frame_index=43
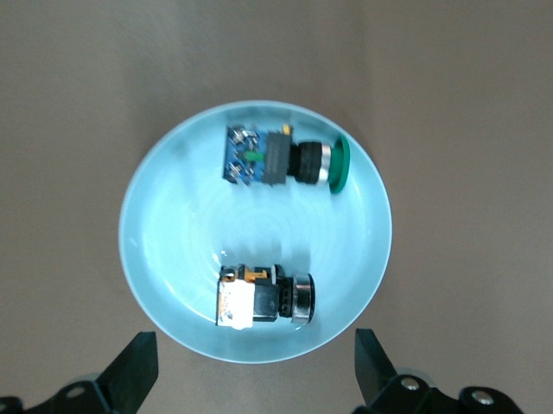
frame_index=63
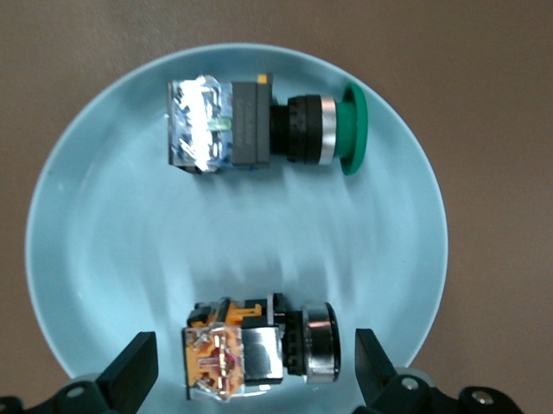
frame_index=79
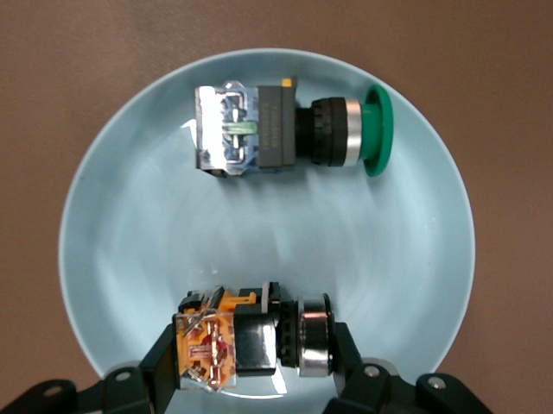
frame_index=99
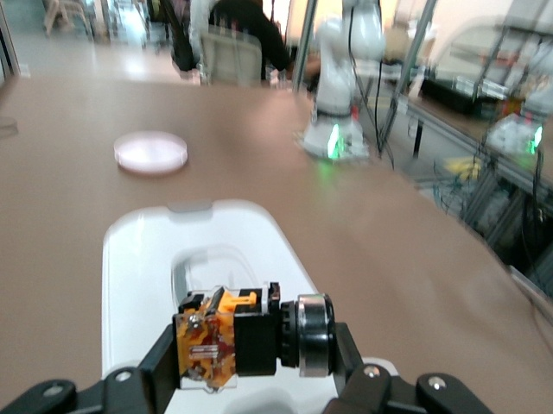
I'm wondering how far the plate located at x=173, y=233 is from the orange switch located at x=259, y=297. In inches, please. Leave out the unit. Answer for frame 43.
3.0

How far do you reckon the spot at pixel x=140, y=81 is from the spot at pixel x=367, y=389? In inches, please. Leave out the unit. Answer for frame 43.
8.5

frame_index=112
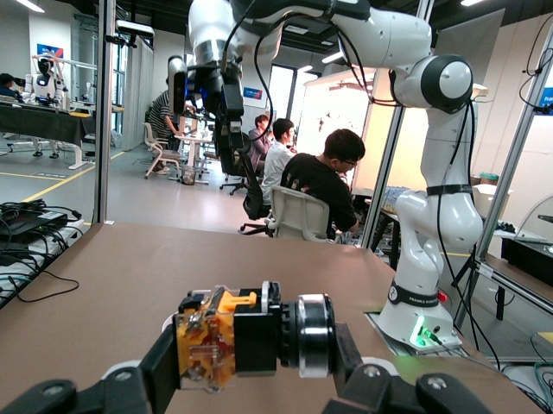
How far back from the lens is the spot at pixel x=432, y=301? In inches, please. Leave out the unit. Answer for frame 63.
6.3

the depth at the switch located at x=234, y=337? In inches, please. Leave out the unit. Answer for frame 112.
5.4

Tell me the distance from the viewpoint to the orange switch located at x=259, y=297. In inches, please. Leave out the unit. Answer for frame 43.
8.9

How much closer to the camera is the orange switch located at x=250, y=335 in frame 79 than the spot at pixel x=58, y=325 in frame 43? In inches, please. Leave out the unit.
4.2

